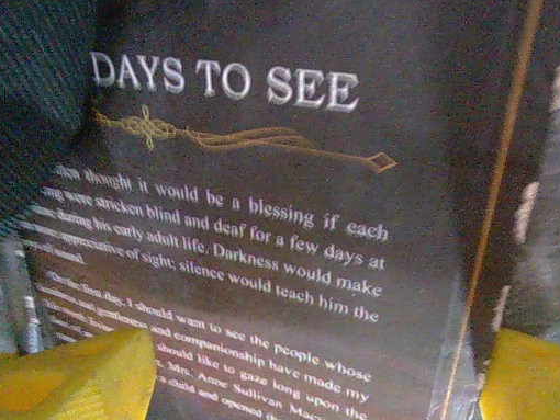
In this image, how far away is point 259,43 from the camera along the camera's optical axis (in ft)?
0.244

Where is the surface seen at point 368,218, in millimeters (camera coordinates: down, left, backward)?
(2, -17, -81)

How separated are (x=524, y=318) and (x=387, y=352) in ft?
0.095

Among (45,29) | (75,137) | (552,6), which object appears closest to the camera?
(552,6)

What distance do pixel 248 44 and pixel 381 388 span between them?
0.262ft

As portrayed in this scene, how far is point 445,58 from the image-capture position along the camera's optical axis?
0.208 feet

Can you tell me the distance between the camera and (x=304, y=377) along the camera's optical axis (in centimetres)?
10.8

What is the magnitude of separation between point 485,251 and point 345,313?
3.3cm

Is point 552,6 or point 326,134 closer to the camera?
point 552,6

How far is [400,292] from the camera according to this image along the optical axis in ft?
0.279

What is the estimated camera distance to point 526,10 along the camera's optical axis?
0.187ft

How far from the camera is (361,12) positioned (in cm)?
6.5

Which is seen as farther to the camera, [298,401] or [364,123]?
[298,401]

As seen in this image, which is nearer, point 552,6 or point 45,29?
point 552,6

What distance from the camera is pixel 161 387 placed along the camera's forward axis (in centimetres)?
13.7

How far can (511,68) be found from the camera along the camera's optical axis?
6.1cm

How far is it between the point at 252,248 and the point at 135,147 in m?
0.034

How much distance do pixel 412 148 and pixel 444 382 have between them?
53mm

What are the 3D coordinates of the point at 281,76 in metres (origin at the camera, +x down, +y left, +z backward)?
(-0.024, 0.000, -0.075)

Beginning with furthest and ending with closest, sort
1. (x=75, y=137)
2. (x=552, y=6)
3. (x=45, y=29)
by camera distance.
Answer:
1. (x=75, y=137)
2. (x=45, y=29)
3. (x=552, y=6)

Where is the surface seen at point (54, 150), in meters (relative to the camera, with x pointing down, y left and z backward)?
(-0.013, 0.048, -0.095)

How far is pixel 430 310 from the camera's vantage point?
8.4cm
